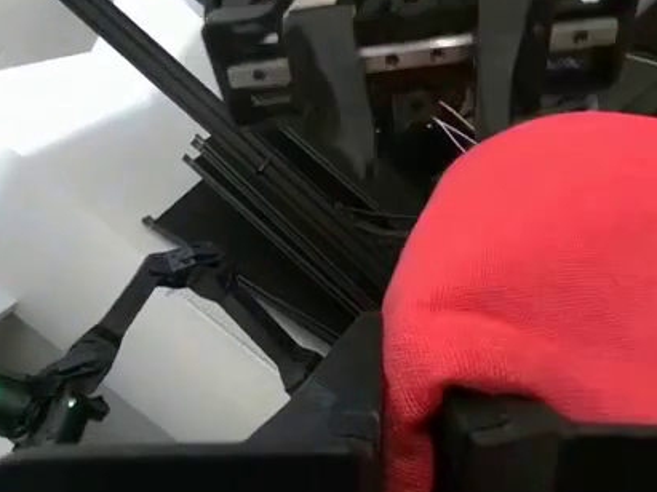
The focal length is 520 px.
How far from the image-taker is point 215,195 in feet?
11.376

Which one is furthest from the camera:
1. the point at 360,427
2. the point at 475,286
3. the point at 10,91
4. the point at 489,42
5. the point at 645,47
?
the point at 10,91

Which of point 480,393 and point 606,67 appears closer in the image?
point 480,393

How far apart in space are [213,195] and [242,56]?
130.93 inches

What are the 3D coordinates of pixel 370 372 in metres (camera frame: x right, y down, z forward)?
(0.006, 0.018, 0.074)

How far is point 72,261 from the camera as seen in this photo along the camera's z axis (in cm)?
344.5

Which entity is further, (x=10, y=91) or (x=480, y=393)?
(x=10, y=91)

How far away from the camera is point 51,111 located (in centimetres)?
343.0

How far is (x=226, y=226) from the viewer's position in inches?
134.70

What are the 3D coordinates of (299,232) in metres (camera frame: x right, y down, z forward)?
(-0.173, -0.083, 3.156)

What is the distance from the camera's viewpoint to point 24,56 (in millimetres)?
3458

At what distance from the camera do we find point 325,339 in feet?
11.239

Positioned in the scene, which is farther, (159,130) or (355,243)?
(159,130)

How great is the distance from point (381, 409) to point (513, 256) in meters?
0.038

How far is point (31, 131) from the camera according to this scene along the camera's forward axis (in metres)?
3.335

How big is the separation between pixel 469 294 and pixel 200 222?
3.477 m

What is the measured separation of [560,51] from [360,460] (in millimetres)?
235

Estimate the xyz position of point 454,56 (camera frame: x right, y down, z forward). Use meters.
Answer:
(0.055, -0.083, 0.224)

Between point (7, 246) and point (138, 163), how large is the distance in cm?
106.5

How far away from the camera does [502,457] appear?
0.051 meters

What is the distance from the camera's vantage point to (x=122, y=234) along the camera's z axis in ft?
10.836

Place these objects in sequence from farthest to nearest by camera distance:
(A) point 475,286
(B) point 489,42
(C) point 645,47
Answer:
1. (C) point 645,47
2. (B) point 489,42
3. (A) point 475,286

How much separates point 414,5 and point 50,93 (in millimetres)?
3883
